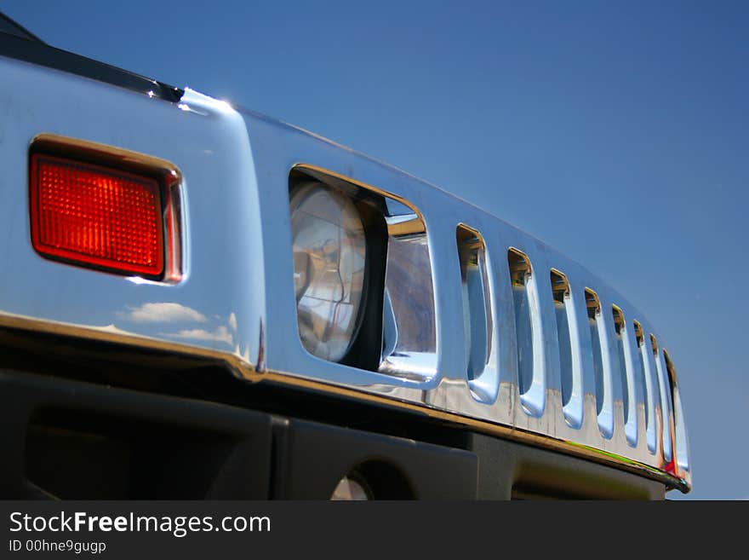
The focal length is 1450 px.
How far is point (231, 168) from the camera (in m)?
1.297
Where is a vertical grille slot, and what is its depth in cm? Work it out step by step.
Location: (477, 314)
Endpoints: (469, 228), (486, 401)
Apparent size = sqrt((486 - 469)^2 + (401 - 228)^2) = 174 px
Real size ≈ 19.4 cm
Distance = focal length * real size / apparent size = 1450 * 19.4 / 174 = 161.7 cm
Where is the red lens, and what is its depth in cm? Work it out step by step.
Location: (95, 216)
Endpoints: (31, 182), (162, 249)
Apparent size = sqrt((162 - 31)^2 + (249 - 182)^2) = 147 px
Real size ≈ 12.3 cm
Distance = focal length * real size / apparent size = 1450 * 12.3 / 147 = 121.3 cm
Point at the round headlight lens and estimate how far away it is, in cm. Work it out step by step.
Location: (327, 268)
Endpoints: (323, 185), (332, 360)
Apparent size = sqrt((332 - 323)^2 + (360 - 185)^2) = 175 px
Real size ≈ 16.9 cm
Distance = focal length * real size / apparent size = 1450 * 16.9 / 175 = 140.0 cm
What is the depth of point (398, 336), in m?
1.483
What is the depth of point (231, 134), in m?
1.315
